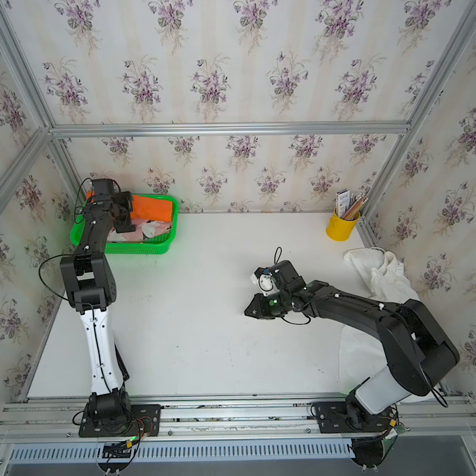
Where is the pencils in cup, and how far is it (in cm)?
(348, 205), 109.2 cm
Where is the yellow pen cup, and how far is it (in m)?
(338, 229), 1.119 m
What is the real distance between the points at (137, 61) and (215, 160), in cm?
40.3
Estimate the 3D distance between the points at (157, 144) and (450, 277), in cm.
103.1
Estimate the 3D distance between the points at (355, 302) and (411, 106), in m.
0.76
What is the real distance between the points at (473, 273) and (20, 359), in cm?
128.1
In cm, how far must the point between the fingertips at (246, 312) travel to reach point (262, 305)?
10.6
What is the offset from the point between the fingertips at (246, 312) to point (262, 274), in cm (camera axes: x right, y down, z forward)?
4.3, -12.0, -4.3
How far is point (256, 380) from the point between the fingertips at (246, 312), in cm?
19.1
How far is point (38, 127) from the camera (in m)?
0.92
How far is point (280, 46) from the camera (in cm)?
81.5
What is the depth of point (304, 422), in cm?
75.4
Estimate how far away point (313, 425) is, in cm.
74.7
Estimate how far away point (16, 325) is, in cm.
82.5
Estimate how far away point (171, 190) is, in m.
1.19
